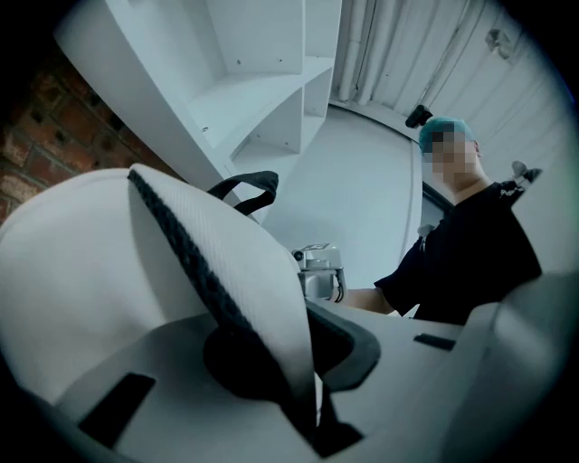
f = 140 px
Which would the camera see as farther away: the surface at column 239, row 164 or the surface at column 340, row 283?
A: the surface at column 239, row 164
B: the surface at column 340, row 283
A

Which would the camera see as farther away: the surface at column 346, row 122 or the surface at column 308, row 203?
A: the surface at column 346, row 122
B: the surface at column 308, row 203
A

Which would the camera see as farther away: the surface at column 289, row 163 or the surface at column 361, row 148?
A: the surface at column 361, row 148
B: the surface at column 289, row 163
A

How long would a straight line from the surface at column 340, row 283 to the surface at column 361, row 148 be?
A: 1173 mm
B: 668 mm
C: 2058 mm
A

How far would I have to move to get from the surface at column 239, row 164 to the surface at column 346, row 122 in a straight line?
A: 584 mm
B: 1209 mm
B

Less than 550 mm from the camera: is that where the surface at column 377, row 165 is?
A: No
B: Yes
A

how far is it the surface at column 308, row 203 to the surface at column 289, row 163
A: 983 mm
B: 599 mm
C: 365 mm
C

